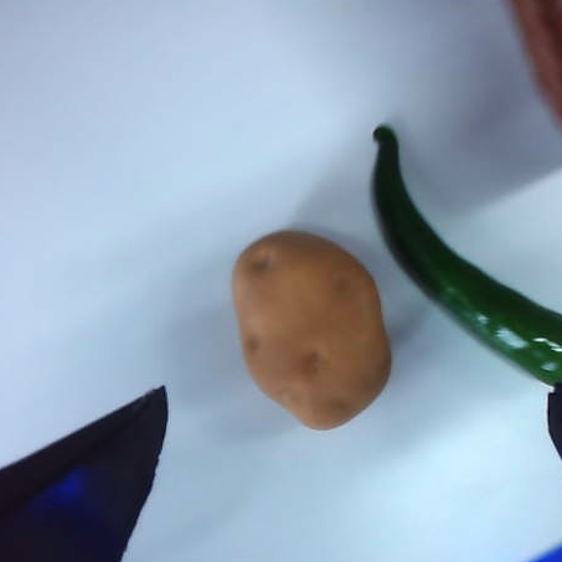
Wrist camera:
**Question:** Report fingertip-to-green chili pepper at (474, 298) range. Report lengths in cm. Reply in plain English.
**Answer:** approx 13 cm

